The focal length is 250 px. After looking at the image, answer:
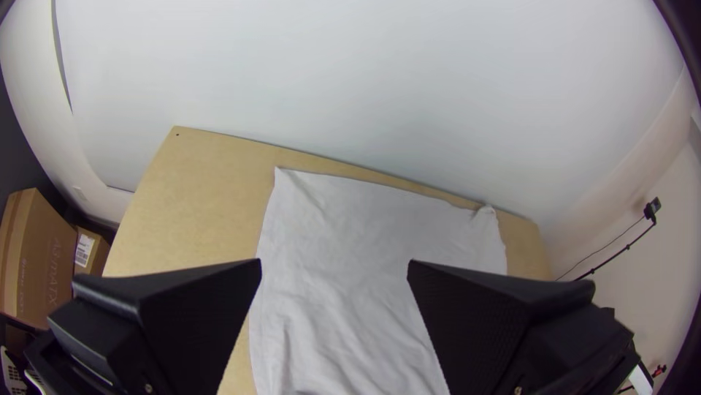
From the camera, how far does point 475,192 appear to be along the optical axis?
2.181 feet

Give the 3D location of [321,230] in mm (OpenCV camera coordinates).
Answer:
(-23, 54, 448)

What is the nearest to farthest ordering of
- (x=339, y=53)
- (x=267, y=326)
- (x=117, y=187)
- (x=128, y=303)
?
1. (x=128, y=303)
2. (x=267, y=326)
3. (x=339, y=53)
4. (x=117, y=187)

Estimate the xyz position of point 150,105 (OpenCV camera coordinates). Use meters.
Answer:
(-0.404, -0.208, 0.417)

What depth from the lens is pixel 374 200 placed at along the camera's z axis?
0.528m

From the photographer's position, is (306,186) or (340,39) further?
(306,186)

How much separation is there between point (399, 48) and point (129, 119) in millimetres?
611

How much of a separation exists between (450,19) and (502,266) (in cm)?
60.1

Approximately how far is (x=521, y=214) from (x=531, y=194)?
0.134 meters

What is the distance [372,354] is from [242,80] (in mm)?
521

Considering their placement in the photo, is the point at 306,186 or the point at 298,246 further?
the point at 306,186

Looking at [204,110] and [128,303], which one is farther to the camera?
[204,110]

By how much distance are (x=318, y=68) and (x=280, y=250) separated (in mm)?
313

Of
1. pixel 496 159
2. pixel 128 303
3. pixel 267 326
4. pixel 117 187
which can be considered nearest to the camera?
pixel 128 303

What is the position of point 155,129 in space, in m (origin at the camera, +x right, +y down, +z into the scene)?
(-0.425, -0.169, 0.471)

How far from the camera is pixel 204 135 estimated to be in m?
0.478

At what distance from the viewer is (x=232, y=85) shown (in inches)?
16.07

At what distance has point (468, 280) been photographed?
6.3 centimetres

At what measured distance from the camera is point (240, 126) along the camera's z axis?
48.9 centimetres

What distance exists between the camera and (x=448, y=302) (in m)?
0.073

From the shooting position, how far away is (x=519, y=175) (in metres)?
0.592

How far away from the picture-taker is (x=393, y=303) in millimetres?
411

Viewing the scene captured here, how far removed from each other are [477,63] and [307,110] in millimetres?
336
